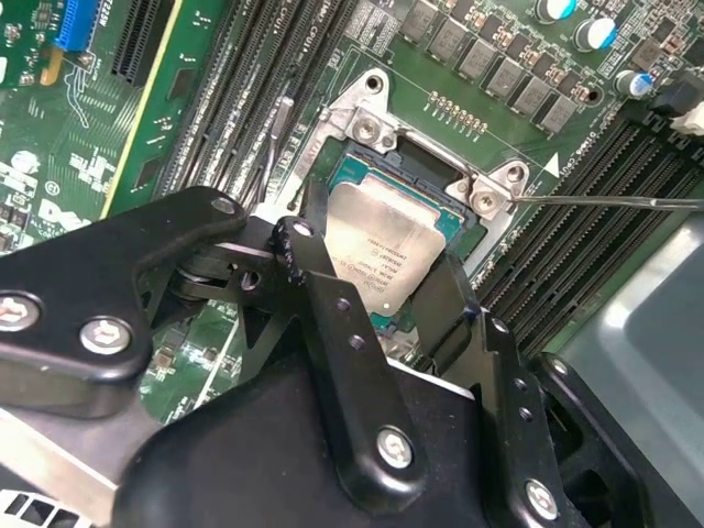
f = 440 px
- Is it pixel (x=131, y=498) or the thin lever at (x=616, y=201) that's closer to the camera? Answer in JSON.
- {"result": "pixel (x=131, y=498)"}
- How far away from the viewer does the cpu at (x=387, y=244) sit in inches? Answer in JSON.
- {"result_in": 5.7}
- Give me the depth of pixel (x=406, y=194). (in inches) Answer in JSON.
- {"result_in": 5.6}
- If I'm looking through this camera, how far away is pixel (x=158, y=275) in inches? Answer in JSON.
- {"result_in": 3.3}
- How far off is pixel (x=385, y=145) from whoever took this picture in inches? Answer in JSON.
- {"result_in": 5.6}
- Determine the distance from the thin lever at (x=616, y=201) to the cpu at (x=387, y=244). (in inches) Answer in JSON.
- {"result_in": 3.2}
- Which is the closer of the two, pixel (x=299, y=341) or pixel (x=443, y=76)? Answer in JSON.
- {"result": "pixel (x=299, y=341)"}
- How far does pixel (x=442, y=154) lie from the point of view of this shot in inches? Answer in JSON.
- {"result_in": 5.6}
